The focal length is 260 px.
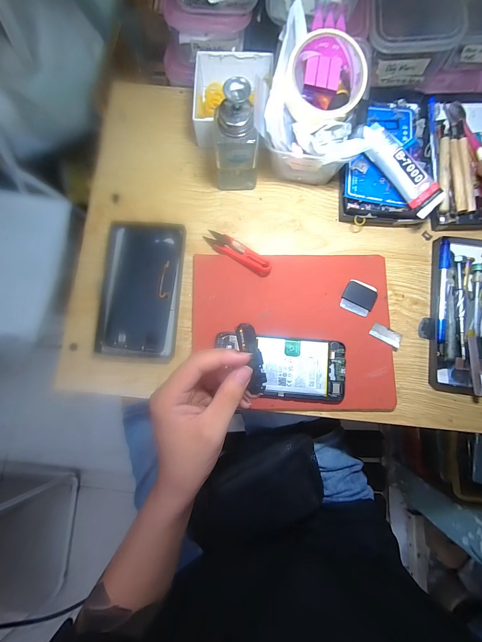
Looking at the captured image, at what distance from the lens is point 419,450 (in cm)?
71.3

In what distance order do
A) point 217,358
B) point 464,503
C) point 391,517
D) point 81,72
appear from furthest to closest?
point 391,517
point 464,503
point 81,72
point 217,358

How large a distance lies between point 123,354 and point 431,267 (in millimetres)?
421

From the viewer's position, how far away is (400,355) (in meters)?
0.332

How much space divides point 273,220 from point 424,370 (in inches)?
11.05

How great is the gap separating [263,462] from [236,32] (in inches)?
24.06

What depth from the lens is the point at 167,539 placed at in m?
0.245

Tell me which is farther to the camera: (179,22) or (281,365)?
(179,22)

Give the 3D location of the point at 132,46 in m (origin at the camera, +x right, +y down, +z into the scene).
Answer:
(-0.219, -0.555, 0.523)

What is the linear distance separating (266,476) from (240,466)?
0.036 meters

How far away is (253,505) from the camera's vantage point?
31.9 centimetres

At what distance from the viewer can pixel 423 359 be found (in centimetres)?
33.4

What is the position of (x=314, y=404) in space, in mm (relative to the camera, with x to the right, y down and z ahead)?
(90, 103, 318)

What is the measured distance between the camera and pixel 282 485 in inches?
13.18

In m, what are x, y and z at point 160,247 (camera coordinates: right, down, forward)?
(-0.107, -0.097, 0.342)

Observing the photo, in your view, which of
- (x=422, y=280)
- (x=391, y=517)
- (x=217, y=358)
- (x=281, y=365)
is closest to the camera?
(x=217, y=358)

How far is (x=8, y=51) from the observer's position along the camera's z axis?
0.415 m

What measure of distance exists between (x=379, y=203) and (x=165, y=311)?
311 millimetres

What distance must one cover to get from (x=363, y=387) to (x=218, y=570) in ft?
0.876

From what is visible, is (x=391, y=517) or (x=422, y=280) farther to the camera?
(x=391, y=517)

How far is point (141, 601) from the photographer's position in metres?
0.258

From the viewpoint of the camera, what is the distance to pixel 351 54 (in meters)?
0.289

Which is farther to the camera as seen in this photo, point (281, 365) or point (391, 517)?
point (391, 517)
